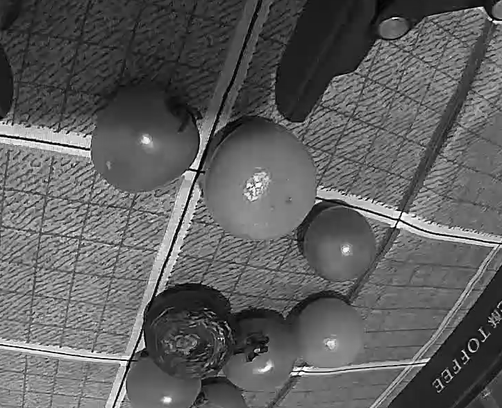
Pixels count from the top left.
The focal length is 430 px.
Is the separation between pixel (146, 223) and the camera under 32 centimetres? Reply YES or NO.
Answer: YES
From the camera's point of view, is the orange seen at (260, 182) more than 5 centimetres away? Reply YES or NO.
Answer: YES
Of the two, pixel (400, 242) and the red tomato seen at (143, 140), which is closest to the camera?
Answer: the red tomato seen at (143, 140)
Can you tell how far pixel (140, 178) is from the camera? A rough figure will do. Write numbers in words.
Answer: twelve centimetres
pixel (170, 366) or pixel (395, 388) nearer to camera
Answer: pixel (170, 366)
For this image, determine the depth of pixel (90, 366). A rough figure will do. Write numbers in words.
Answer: nineteen centimetres
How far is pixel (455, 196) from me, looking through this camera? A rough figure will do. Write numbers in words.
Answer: twenty centimetres
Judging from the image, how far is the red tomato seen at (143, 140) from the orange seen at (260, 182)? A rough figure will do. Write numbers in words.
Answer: four centimetres
